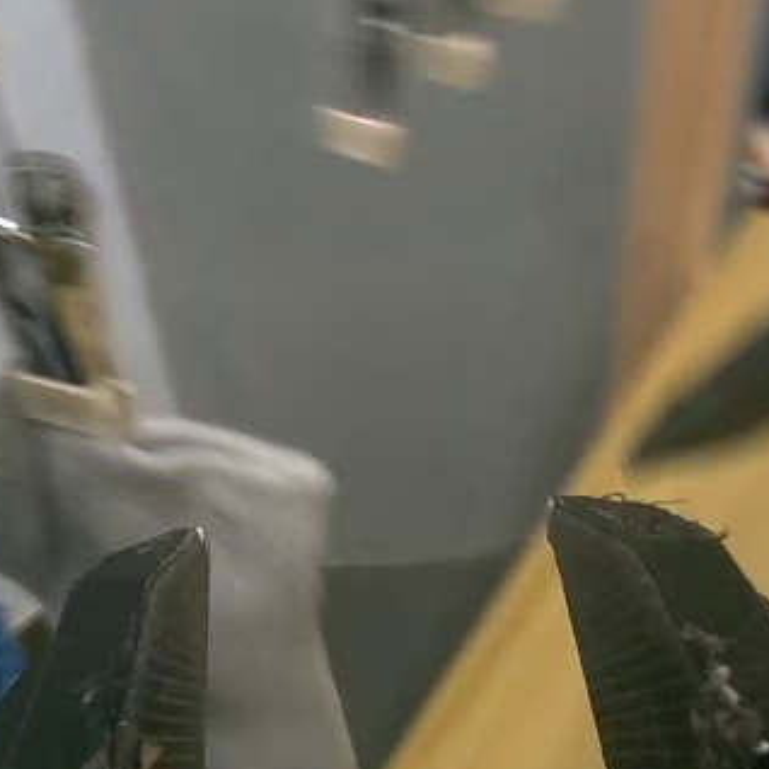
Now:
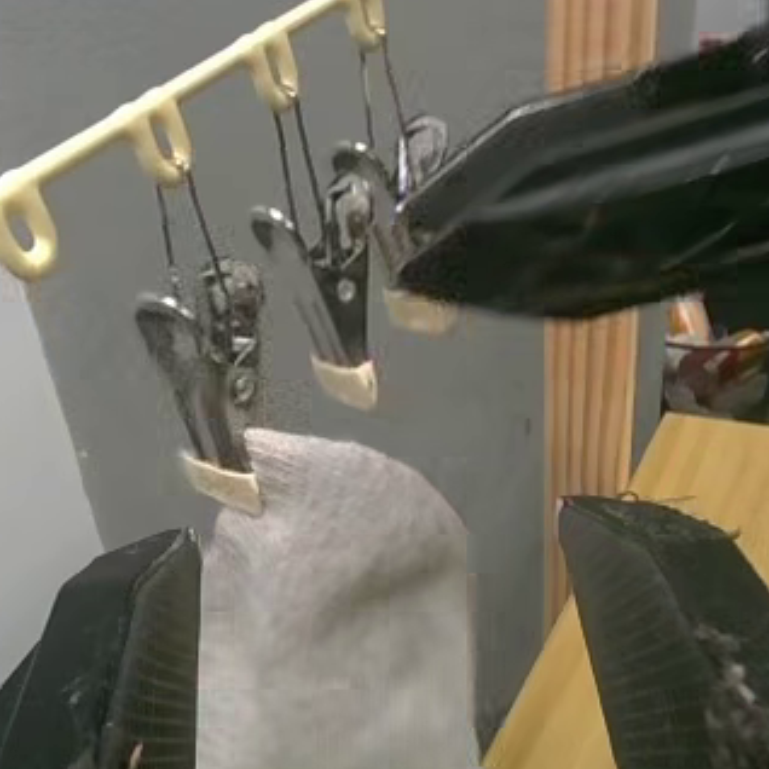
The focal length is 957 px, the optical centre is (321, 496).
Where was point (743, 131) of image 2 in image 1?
out of view
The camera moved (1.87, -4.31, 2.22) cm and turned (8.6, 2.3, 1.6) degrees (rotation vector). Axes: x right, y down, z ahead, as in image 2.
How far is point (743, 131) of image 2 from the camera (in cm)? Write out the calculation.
Match in image 1: out of view, so can't triangulate
Estimated depth ~ 13.1 cm
